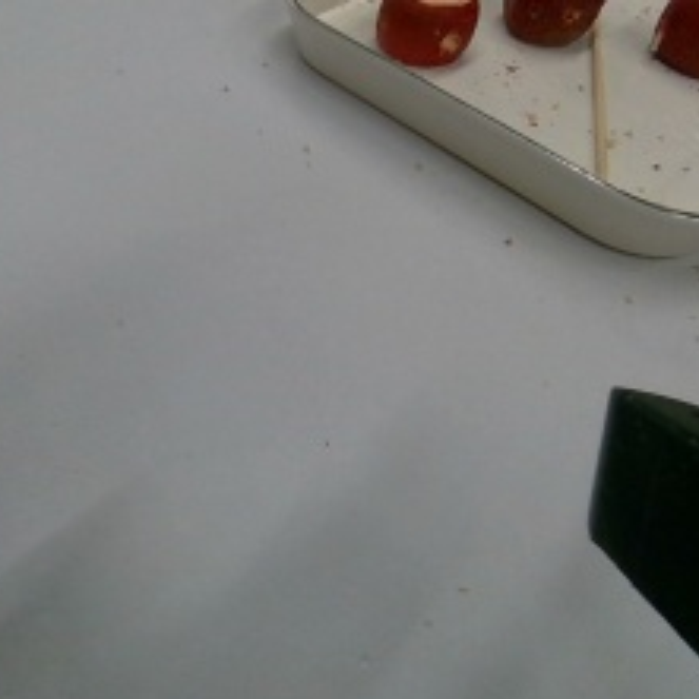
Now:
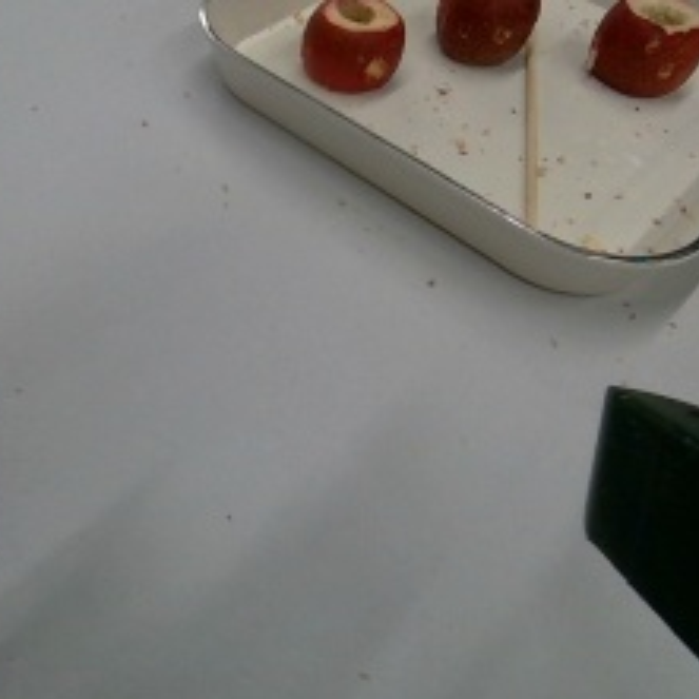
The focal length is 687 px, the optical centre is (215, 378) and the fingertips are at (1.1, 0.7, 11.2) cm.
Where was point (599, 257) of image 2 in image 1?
[678, 215]
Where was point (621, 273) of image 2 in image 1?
[697, 233]
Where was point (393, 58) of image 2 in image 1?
[467, 33]
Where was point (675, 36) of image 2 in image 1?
out of view
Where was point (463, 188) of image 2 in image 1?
[541, 147]
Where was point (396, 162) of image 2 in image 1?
[475, 124]
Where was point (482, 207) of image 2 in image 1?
[562, 165]
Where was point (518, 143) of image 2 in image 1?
[586, 117]
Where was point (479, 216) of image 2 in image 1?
[558, 176]
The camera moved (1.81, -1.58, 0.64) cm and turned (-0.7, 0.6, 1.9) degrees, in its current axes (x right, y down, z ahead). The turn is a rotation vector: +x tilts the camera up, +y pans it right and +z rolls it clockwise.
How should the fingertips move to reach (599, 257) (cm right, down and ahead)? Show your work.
In image 1: (678, 215)
Lens distortion: small
Corrected for the turn = (678, 215) rotated by (0.7, -0.6, -1.9) degrees = (663, 192)
Shift in y = 192 − 257 = -65 px
Pixels from centre = 192 − 378 = -186 px
Depth = (focal length × move down − pixels from centre × move ahead) ÷ shift = (687 × (-1.58) − (-186) × 0.64) ÷ (-65) = (-1085.46 − (-119.04)) ÷ (-65) = -966.42 ÷ (-65) = 14.9 cm
Right of the camera = (x − centre x) × depth ÷ focal length = (599 − 215) × 14.9 ÷ 687 = 8.3 cm
Down from the camera = (y − centre y) × depth ÷ focal length = (257 − 378) × 14.9 ÷ 687 = -2.6 cm
From the fingertips = (right, down, depth) − fingertips = (8.3, -2.6, 14.9) − (1.1, 0.7, 11.2) = (7.2, -3.3, 3.7) cm
Between the fingers? no
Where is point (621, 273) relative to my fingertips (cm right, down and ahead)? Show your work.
In image 1: (697, 233)
Lens distortion: small
Corrected for the turn = (697, 233) rotated by (0.7, -0.6, -1.9) degrees = (682, 210)
Shift in y = 210 − 273 = -63 px
Pixels from centre = 210 − 378 = -168 px
Depth = (focal length × move down − pixels from centre × move ahead) ÷ shift = (687 × (-1.58) − (-168) × 0.64) ÷ (-63) = (-1085.46 − (-107.52)) ÷ (-63) = -977.94 ÷ (-63) = 15.5 cm
Right of the camera = (x − centre x) × depth ÷ focal length = (621 − 215) × 15.5 ÷ 687 = 9.2 cm
Down from the camera = (y − centre y) × depth ÷ focal length = (273 − 378) × 15.5 ÷ 687 = -2.4 cm
From the fingertips = (right, down, depth) − fingertips = (9.2, -2.4, 15.5) − (1.1, 0.7, 11.2) = (8.1, -3.1, 4.3) cm
Between the fingers? no
